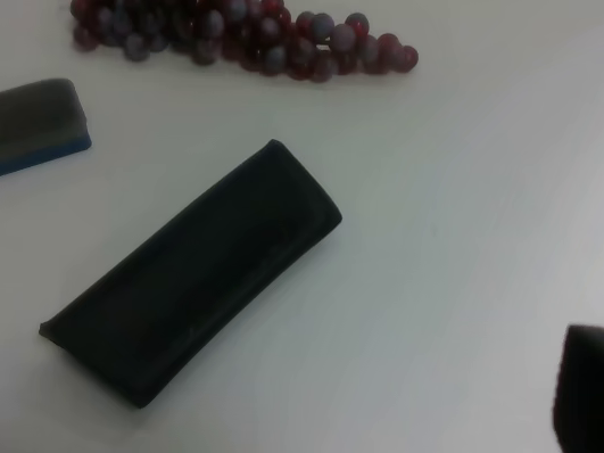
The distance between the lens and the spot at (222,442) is 36.8 cm.
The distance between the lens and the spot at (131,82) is 52.0 cm.
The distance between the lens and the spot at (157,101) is 50.8 cm.
